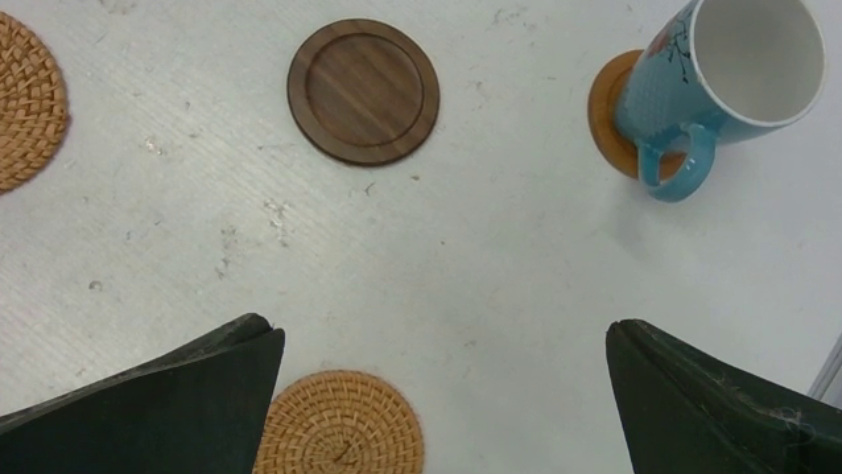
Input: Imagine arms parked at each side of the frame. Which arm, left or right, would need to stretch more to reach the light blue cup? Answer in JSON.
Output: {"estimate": "left"}
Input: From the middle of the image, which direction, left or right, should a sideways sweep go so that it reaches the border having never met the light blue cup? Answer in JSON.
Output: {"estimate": "left"}
